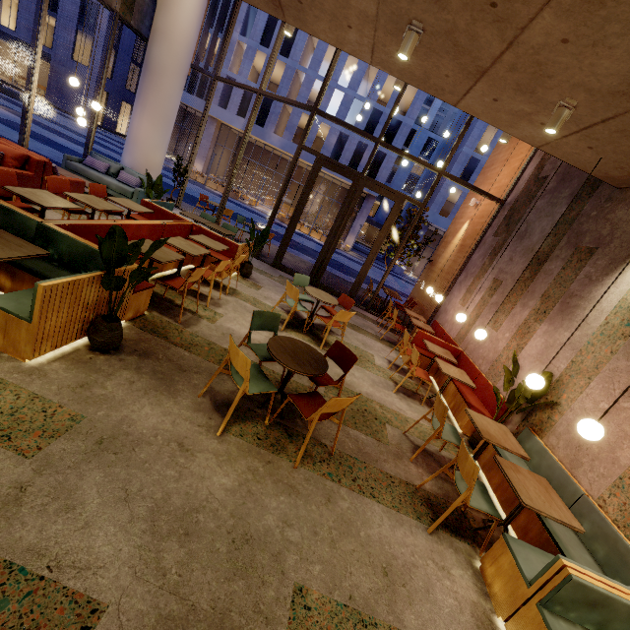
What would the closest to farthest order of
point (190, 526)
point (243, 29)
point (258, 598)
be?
point (258, 598) < point (190, 526) < point (243, 29)

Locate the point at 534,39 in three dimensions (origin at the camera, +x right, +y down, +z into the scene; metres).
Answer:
(2.16, -2.72, 3.11)

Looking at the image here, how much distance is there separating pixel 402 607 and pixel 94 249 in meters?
4.55

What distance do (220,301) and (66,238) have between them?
2595 mm

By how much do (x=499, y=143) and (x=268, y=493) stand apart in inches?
553

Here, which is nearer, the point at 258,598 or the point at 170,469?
the point at 258,598

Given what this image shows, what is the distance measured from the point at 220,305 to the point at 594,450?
570 centimetres

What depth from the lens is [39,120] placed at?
1994cm

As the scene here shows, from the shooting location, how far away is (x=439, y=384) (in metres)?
6.79

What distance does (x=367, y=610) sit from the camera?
2.23m

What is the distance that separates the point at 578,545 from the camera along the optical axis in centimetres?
322

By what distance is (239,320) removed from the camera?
18.2ft

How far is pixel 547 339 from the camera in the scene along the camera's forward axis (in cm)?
515

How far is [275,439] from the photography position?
334 centimetres

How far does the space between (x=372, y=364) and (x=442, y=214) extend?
1484 inches

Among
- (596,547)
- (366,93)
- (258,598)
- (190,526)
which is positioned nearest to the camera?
(258,598)

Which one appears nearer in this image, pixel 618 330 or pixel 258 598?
pixel 258 598

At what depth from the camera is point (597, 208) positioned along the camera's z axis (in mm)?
5434

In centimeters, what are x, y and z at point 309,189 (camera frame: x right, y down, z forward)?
(-16, -378, 948)

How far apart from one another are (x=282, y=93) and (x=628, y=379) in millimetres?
34750

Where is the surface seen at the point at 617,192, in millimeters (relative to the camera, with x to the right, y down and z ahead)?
(4947, -2003, 5148)

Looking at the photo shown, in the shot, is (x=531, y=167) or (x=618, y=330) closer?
(x=618, y=330)

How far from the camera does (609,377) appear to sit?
154 inches
